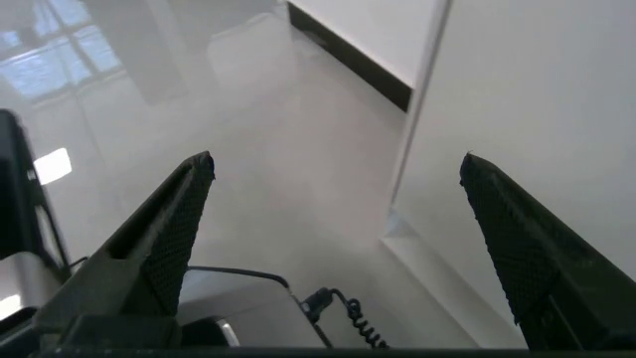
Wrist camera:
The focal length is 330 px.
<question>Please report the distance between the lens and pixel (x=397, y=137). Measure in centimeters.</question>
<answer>It's 75.7 cm away.</answer>
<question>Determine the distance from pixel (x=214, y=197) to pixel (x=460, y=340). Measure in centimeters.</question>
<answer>~53.0 cm</answer>
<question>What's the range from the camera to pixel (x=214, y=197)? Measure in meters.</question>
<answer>It's roughly 0.696 m from the lens.</answer>
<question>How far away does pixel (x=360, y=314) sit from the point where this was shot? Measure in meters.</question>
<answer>It's roughly 0.528 m from the lens.</answer>
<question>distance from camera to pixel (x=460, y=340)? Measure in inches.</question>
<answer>It's roughly 19.6 in from the lens.</answer>
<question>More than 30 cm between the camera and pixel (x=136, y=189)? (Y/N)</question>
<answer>Y</answer>
